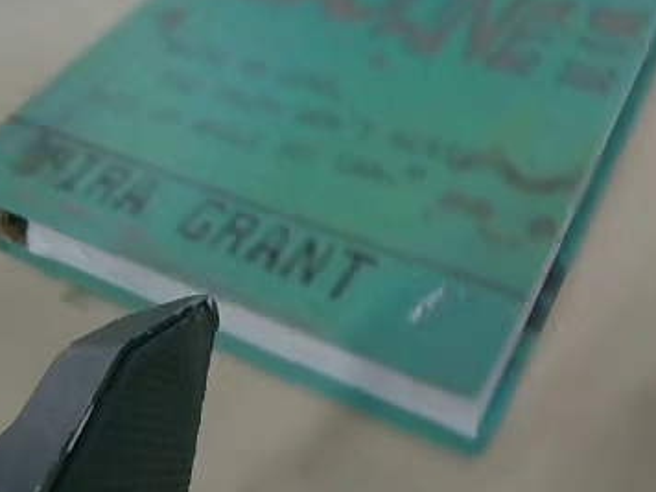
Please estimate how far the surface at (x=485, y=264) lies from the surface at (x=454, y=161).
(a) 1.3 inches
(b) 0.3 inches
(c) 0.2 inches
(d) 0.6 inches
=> a
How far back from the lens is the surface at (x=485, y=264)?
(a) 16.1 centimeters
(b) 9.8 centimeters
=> a
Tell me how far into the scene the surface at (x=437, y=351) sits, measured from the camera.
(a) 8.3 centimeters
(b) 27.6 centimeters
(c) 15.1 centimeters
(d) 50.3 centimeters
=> c
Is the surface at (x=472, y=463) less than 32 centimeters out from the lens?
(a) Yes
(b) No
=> a
